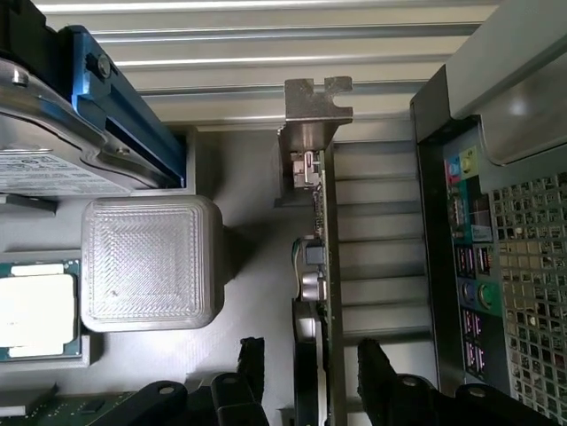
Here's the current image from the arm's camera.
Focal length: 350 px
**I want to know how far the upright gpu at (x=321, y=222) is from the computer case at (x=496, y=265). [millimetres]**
~93 mm

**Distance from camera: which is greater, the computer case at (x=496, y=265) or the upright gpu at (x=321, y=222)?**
the computer case

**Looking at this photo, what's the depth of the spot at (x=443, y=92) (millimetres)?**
~179 mm

